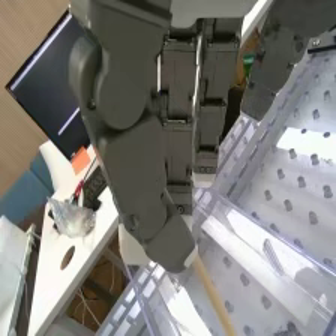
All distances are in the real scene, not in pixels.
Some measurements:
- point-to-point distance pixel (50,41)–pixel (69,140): 29.0 cm
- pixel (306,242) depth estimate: 25.4 cm
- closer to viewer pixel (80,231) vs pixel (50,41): Pixel (80,231)
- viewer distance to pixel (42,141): 221.8 cm
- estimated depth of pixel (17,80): 76.9 cm
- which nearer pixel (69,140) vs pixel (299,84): Pixel (299,84)
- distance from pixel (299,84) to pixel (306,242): 24.8 cm
